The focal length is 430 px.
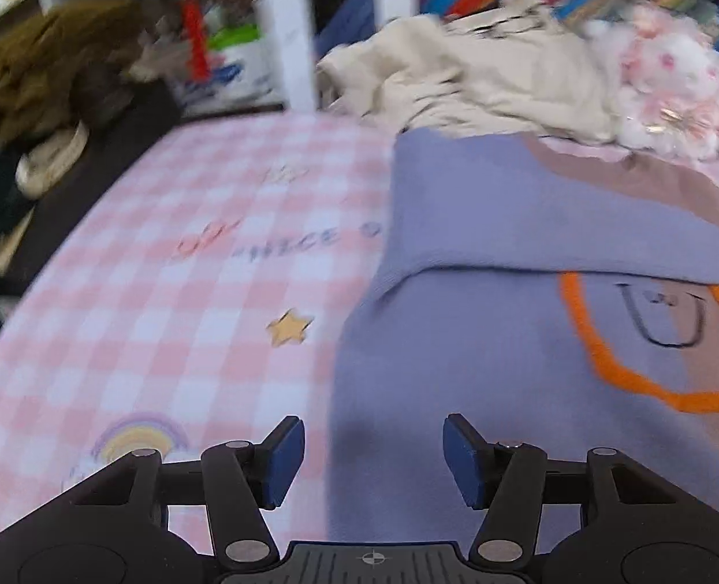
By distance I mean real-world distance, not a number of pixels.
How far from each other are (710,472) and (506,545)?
185 mm

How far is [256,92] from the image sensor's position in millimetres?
544

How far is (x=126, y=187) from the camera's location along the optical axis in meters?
0.411

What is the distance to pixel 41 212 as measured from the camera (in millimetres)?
360

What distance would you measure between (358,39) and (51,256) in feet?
1.436

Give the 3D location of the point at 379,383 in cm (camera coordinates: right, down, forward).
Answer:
(1.0, 4.5, 21.0)

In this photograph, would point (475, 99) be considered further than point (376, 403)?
Yes

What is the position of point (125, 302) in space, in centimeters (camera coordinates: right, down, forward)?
(-17.1, 0.5, 28.2)

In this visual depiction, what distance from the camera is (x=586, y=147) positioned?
397 millimetres

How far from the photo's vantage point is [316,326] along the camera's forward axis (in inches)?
9.90

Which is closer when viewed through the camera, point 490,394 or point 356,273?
point 490,394

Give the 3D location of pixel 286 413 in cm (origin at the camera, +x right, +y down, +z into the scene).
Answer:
(-3.8, 6.1, 21.1)

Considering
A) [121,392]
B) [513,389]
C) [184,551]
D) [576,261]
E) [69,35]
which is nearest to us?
[184,551]

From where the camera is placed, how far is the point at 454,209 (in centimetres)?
29.9

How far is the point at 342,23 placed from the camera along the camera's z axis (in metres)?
0.480

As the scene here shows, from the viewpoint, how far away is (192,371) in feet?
0.770

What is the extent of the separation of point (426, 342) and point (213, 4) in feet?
2.096

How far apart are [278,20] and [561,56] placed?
318 mm

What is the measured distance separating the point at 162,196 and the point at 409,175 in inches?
9.33

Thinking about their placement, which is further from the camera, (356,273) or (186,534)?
(356,273)

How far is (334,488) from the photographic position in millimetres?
173

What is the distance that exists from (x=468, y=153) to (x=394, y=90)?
12.2cm

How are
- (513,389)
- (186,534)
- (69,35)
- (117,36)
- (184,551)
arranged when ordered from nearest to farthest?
(184,551) < (186,534) < (513,389) < (69,35) < (117,36)
